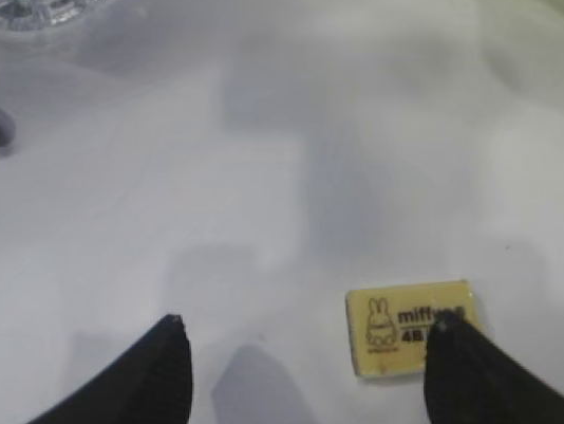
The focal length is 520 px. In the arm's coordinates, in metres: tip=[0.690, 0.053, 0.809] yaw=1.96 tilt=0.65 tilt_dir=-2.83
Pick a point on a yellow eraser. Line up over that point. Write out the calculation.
Yellow eraser: at (410, 328)
Going straight down, the gripper lands at: (300, 328)
Offset right in the image ~ 0.027 m
Offset up in the image ~ 0.000 m
Image right, in the arm's axes = (cos(yaw), sin(yaw)) = (cos(1.96), sin(1.96)) = (-0.379, 0.925)
Image up, in the arm's axes = (-sin(yaw), cos(yaw)) = (-0.925, -0.379)
Move = offset right * image right + offset up * image up = 0.027 * (-0.379, 0.925) + 0.000 * (-0.925, -0.379) = (-0.010, 0.025) m
New position = tip + move = (0.690, 0.053) + (-0.010, 0.025) = (0.680, 0.078) m
Length of the move = sqrt((-0.010)**2 + 0.025**2) = 0.027 m
Lined up before the move (within 0.02 m)? 0.027 >= 0.02, so no
